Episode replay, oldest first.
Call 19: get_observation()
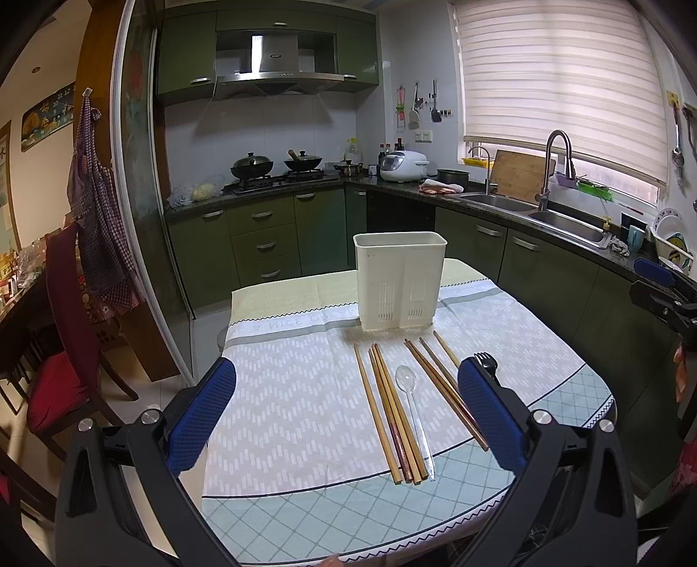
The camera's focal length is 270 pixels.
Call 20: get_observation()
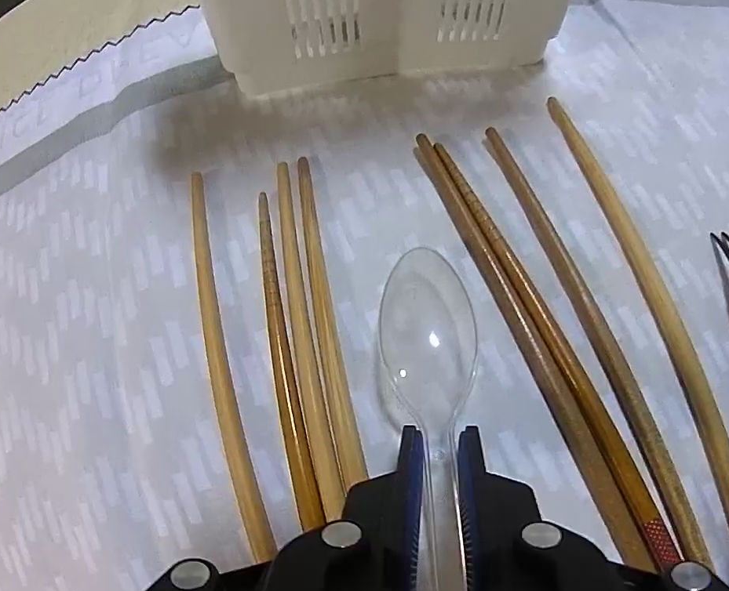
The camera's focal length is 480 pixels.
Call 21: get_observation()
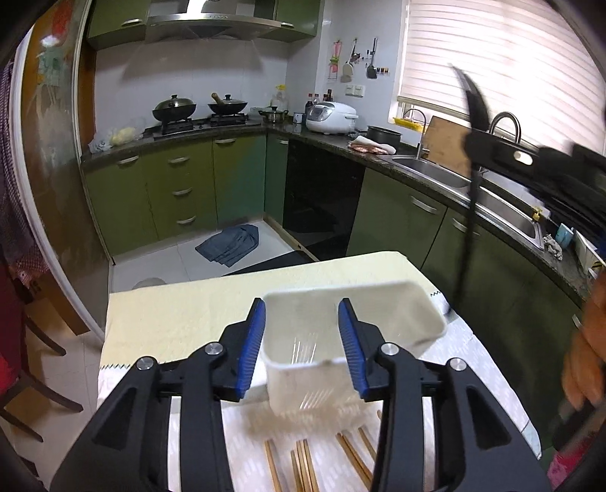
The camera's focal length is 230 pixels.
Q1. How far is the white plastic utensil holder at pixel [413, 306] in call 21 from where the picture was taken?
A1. 0.19 m

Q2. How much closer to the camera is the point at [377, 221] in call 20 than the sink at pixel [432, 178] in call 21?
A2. 0.64 m

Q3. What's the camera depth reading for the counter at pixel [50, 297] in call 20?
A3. 0.16 m

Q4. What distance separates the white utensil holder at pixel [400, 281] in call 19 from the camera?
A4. 0.42 m

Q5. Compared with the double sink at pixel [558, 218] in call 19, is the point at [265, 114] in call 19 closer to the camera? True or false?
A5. False

